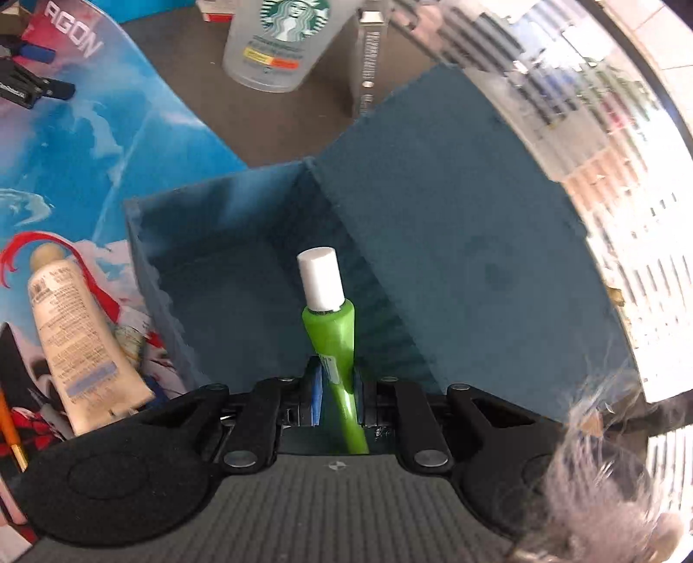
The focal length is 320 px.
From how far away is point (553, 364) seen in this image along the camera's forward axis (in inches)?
5.37

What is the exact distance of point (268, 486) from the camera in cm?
4.8

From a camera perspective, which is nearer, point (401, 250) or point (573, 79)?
point (401, 250)

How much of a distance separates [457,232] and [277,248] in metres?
0.139

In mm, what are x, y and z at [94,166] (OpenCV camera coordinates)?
(-206, -104, 203)

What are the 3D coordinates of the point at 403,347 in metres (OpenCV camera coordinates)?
(0.037, 0.033, 0.176)

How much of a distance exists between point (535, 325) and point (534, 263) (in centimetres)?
3.1

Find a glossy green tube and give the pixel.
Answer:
(333,333)

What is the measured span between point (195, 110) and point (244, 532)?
353 mm

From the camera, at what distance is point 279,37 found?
263mm

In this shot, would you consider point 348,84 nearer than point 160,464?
No

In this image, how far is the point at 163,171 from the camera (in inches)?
9.23

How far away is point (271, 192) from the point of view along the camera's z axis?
0.188 m

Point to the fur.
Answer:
(607, 467)

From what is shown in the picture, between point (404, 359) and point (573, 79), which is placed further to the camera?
point (573, 79)

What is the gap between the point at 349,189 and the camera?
173 mm

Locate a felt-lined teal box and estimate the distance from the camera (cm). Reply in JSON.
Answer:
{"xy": [455, 225], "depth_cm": 15.1}

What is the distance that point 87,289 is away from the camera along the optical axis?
15.6 cm

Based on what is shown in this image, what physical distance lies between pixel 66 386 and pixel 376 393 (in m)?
0.173

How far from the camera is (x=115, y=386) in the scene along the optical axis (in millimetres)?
147

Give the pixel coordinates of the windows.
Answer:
(607,151)
